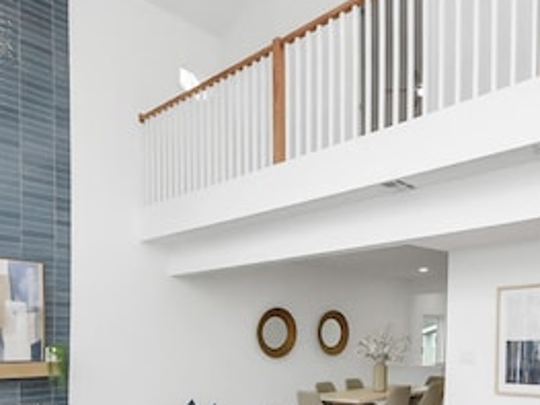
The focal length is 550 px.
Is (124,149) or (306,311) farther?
(306,311)

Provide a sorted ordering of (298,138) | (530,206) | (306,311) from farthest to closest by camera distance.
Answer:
(306,311)
(298,138)
(530,206)

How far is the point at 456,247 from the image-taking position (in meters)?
4.68

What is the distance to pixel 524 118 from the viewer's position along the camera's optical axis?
111 inches

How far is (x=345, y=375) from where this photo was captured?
27.4 ft

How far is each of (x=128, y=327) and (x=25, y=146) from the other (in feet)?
6.66

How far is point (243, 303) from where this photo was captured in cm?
743

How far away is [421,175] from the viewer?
11.4ft

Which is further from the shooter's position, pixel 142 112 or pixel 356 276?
pixel 356 276

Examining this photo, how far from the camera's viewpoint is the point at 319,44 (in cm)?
447

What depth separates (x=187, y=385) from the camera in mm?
6765

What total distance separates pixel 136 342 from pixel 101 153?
2.06 metres

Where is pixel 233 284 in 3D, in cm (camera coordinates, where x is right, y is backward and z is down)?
(-43, -736, 108)

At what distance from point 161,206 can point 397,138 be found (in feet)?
11.3

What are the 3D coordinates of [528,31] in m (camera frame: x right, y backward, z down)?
(2.14, -4.49, -1.42)

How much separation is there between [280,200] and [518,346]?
7.56ft

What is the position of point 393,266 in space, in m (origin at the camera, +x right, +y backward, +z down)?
(1.84, -8.09, 0.94)

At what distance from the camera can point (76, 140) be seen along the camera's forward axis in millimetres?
6555

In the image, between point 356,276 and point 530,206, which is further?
point 356,276

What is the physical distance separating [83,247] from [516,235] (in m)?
4.44

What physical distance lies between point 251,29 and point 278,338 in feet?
13.1

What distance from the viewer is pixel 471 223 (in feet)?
11.4

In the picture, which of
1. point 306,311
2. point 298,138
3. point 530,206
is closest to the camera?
point 530,206
